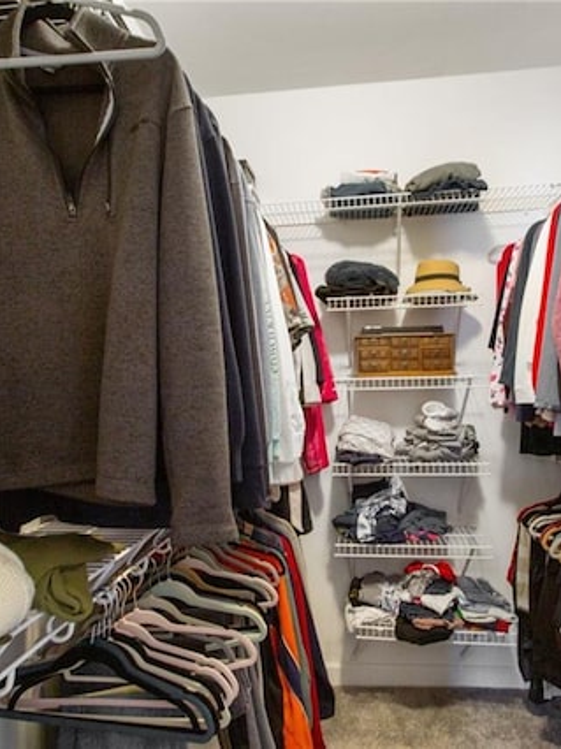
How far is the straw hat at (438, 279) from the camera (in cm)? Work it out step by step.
Edges: (406, 290), (469, 290)
Real size ≈ 24.5 cm
Apparent size = 469 - 406 = 63 px
Focal length ≈ 510 px
Depth = focal length × real size / apparent size = 510 × 24.5 / 63 = 198.3 cm
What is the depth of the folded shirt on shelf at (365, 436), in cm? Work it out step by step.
Edges: (337, 439), (395, 439)
Real size ≈ 23.1 cm
Apparent size = 395 - 337 = 58 px
Depth = focal length × real size / apparent size = 510 × 23.1 / 58 = 203.1 cm
